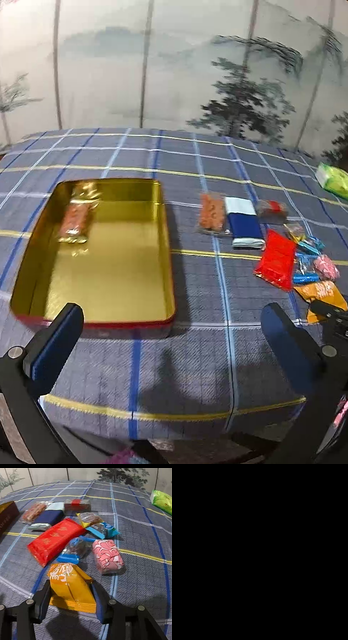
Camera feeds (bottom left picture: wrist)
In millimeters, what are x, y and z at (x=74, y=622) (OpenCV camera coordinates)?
(-11, 81, 101)

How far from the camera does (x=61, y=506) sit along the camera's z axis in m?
0.232

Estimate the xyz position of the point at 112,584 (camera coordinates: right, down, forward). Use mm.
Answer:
(37, 41, 131)

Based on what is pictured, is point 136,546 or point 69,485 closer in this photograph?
point 136,546

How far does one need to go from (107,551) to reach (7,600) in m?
0.164

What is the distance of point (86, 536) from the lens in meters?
0.186

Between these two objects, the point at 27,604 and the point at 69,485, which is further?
the point at 69,485

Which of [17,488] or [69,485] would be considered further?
[17,488]

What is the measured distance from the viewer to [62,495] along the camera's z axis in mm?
320

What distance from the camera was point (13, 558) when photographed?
0.155m

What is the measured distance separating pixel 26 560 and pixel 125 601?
16.9 centimetres

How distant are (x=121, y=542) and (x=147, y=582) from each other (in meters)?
0.086

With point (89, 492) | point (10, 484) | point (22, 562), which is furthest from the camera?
point (10, 484)

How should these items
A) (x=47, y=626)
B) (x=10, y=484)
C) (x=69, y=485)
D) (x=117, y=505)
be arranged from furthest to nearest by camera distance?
(x=10, y=484)
(x=69, y=485)
(x=117, y=505)
(x=47, y=626)

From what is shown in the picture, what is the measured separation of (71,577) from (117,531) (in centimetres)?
11.6

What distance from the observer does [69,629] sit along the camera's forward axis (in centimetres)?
9.4

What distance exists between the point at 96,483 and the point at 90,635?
571 mm

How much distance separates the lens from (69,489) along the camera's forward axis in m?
0.374

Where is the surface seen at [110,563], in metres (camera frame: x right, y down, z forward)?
(0.031, 0.012, 0.124)

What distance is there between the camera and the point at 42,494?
35.7 centimetres

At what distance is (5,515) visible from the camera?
20.0cm

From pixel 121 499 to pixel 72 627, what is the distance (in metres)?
0.376

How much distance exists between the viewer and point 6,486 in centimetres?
95.5
